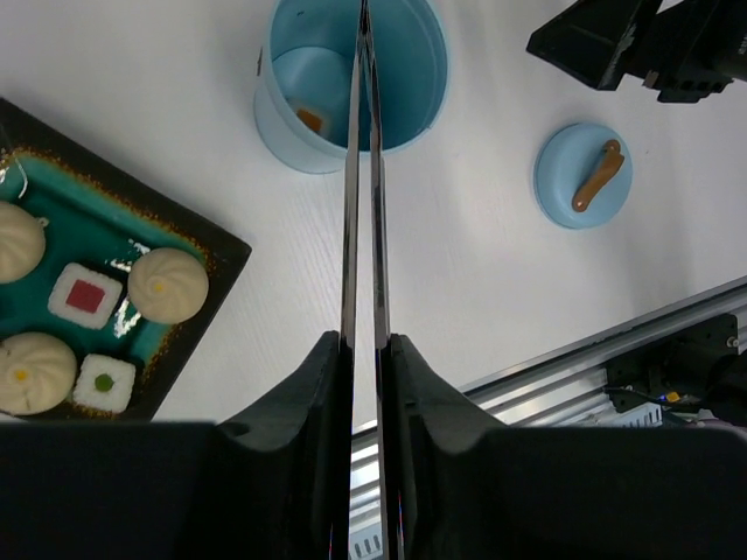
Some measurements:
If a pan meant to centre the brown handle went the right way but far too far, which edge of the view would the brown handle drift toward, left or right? left
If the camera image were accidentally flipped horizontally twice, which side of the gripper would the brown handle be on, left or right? right
